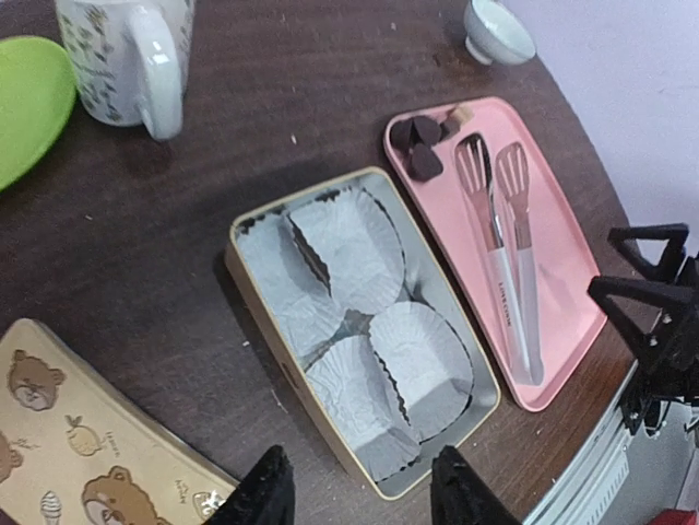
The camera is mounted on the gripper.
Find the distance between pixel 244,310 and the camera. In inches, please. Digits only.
9.1

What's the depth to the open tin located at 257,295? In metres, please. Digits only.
0.202

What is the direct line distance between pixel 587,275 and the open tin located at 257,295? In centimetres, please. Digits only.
39.7

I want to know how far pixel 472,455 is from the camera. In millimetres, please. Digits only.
278

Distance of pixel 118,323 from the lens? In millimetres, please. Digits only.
195

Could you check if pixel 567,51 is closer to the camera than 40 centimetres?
no

